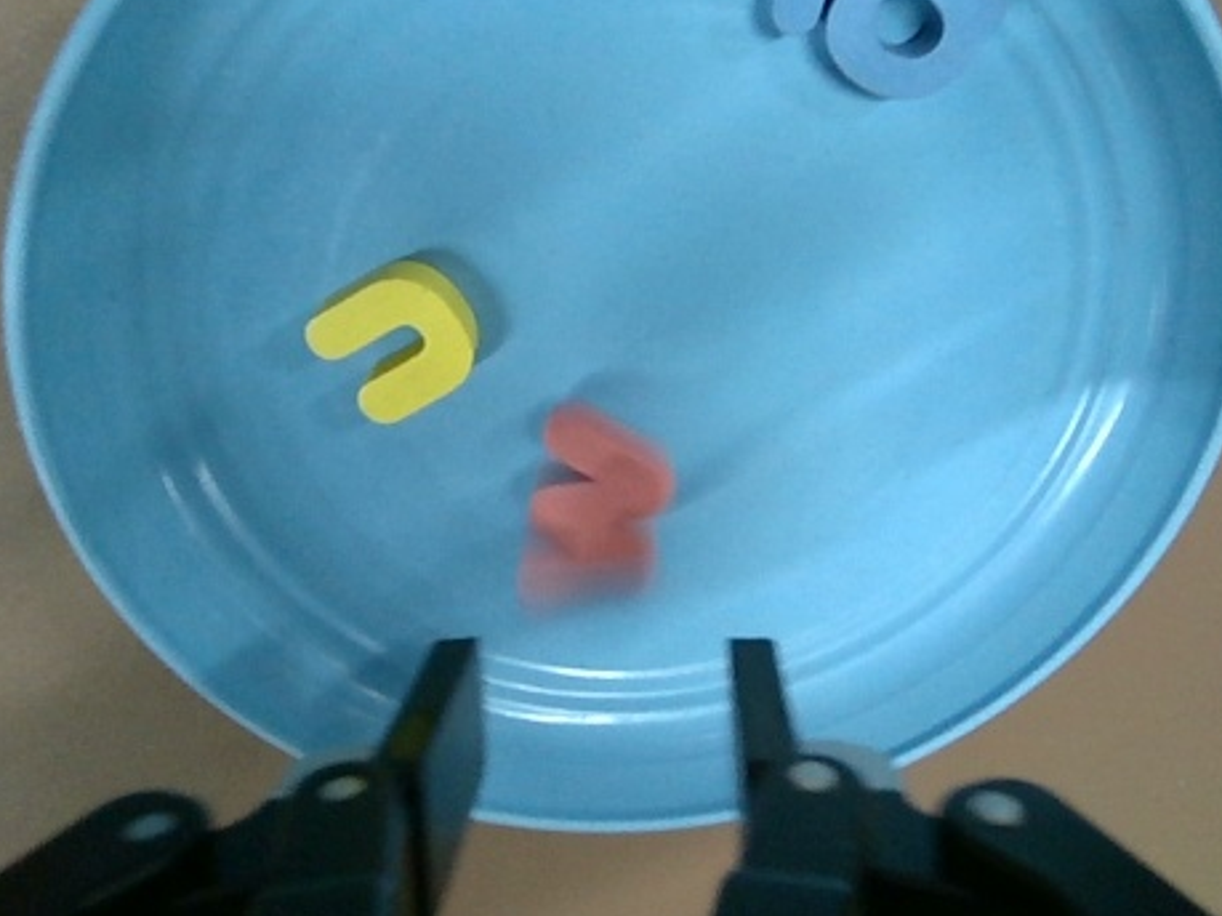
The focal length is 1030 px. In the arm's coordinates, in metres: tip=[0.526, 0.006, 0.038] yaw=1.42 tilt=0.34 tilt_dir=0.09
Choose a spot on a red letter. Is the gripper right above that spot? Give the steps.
Red letter: pixel (595, 501)
Going straight down, the gripper lands at: (596, 541)
Offset right in the image ~ 0.001 m
Offset up in the image ~ 0.009 m
Image right, in the arm's axes = (cos(yaw), sin(yaw)) = (cos(1.42), sin(1.42)) = (0.150, 0.989)
Image up, in the arm's axes = (-sin(yaw), cos(yaw)) = (-0.989, 0.150)
Move = offset right * image right + offset up * image up = 0.001 * (0.150, 0.989) + 0.009 * (-0.989, 0.150) = (-0.009, 0.002) m
Target = tip + move = (0.526, 0.006) + (-0.009, 0.002) = (0.517, 0.008) m
Length of the move = sqrt((-0.009)**2 + 0.002**2) = 0.009 m
Lined up (within 0.02 m)? 0.009 < 0.02, so yes
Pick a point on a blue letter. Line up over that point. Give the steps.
Blue letter: pixel (887, 3)
Going straight down, the gripper lands at: (596, 541)
Offset right in the image ~ 0.049 m
Offset up in the image ~ 0.098 m
Image right, in the arm's axes = (cos(yaw), sin(yaw)) = (cos(1.42), sin(1.42)) = (0.150, 0.989)
Image up, in the arm's axes = (-sin(yaw), cos(yaw)) = (-0.989, 0.150)
Move = offset right * image right + offset up * image up = 0.049 * (0.150, 0.989) + 0.098 * (-0.989, 0.150) = (-0.090, 0.063) m
Target = tip + move = (0.526, 0.006) + (-0.090, 0.063) = (0.436, 0.069) m
Length of the move = sqrt((-0.090)**2 + 0.063**2) = 0.110 m
Lined up already (within 0.02 m)? 0.110 >= 0.02, so no
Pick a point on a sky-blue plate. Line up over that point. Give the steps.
Sky-blue plate: pixel (216, 67)
Going straight down, the gripper lands at: (596, 541)
Offset right in the image ~ -0.051 m
Offset up in the image ~ 0.093 m
Image right, in the arm's axes = (cos(yaw), sin(yaw)) = (cos(1.42), sin(1.42)) = (0.150, 0.989)
Image up, in the arm's axes = (-sin(yaw), cos(yaw)) = (-0.989, 0.150)
Move = offset right * image right + offset up * image up = -0.051 * (0.150, 0.989) + 0.093 * (-0.989, 0.150) = (-0.100, -0.036) m
Target = tip + move = (0.526, 0.006) + (-0.100, -0.036) = (0.426, -0.030) m
Length of the move = sqrt((-0.100)**2 + (-0.036)**2) = 0.106 m
Lined up already (within 0.02 m)? 0.106 >= 0.02, so no
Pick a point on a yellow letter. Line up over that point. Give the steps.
Yellow letter: pixel (443, 326)
Going straight down, the gripper lands at: (596, 541)
Offset right in the image ~ -0.023 m
Offset up in the image ~ 0.048 m
Image right, in the arm's axes = (cos(yaw), sin(yaw)) = (cos(1.42), sin(1.42)) = (0.150, 0.989)
Image up, in the arm's axes = (-sin(yaw), cos(yaw)) = (-0.989, 0.150)
Move = offset right * image right + offset up * image up = -0.023 * (0.150, 0.989) + 0.048 * (-0.989, 0.150) = (-0.051, -0.016) m
Target = tip + move = (0.526, 0.006) + (-0.051, -0.016) = (0.475, -0.010) m
Length of the move = sqrt((-0.051)**2 + (-0.016)**2) = 0.053 m
Lined up already (within 0.02 m)? 0.053 >= 0.02, so no
